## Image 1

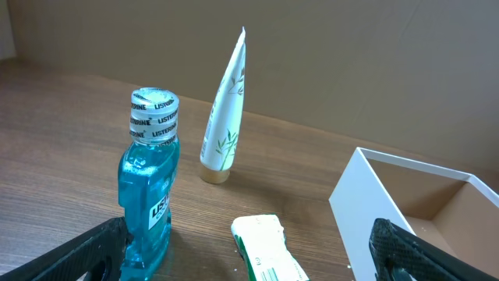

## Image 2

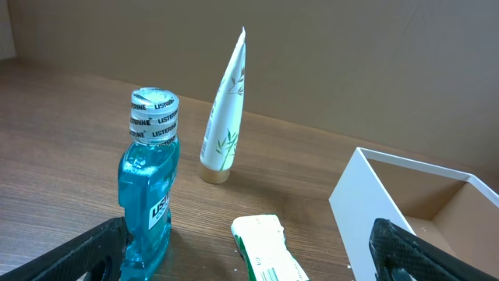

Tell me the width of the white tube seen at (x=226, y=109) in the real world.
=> 4 centimeters
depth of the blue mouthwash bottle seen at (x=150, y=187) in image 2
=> 17 centimeters
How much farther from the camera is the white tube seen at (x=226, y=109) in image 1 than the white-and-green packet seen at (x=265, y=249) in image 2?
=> 6 centimeters
